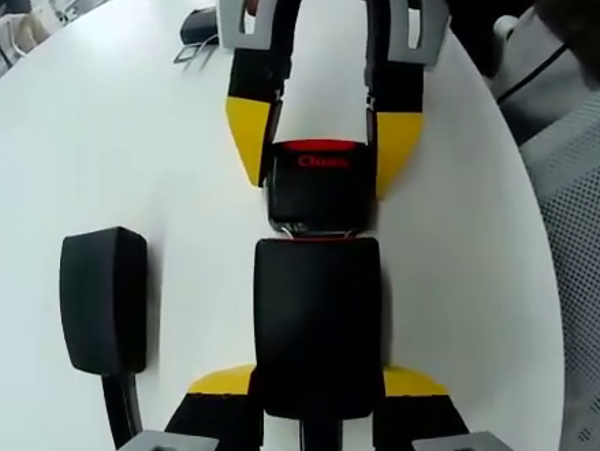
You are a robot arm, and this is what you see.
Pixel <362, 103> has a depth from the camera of 17.6 cm.
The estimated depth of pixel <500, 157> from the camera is 15.5 cm.
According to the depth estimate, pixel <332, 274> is 10.5 cm from the camera.
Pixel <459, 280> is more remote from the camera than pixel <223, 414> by 6.2 cm.
